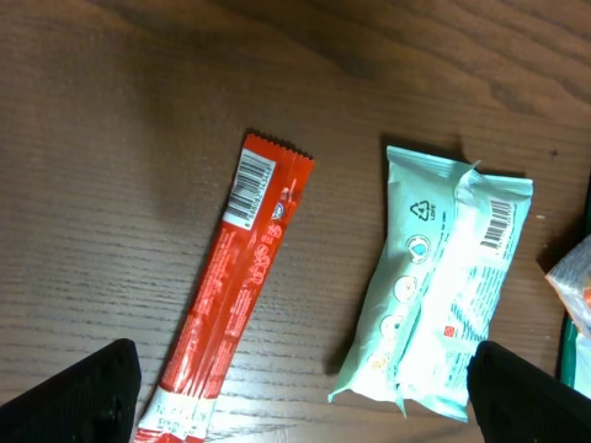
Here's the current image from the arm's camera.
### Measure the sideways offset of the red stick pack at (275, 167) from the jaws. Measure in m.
left by 0.011 m

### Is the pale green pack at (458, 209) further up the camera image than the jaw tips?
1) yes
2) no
1

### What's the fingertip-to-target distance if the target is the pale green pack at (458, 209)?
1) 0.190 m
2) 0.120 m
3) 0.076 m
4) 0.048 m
2

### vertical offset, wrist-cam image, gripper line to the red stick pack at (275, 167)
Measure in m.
up by 0.015 m

